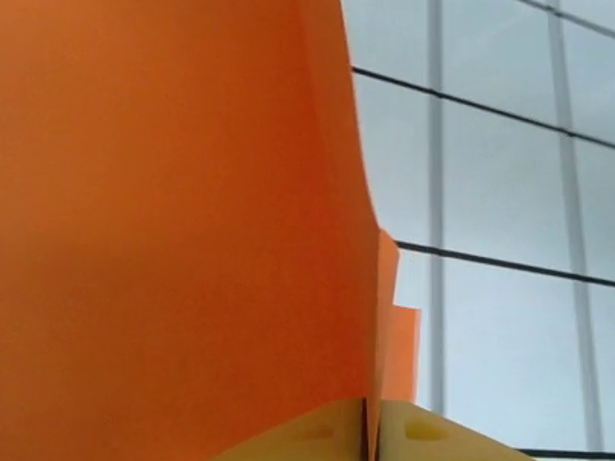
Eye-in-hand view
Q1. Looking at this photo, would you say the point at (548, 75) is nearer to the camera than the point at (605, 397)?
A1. No

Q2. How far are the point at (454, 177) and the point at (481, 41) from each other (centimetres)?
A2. The actual distance between the point at (454, 177) and the point at (481, 41) is close to 10.6 cm.

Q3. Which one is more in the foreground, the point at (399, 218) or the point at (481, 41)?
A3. Measured from the camera, the closer of the point at (399, 218) and the point at (481, 41) is the point at (399, 218).

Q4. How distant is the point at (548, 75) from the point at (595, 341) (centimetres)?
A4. The point at (595, 341) and the point at (548, 75) are 17.9 cm apart.

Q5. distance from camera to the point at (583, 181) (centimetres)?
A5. The z-distance from the camera to the point at (583, 181) is 37.4 cm.

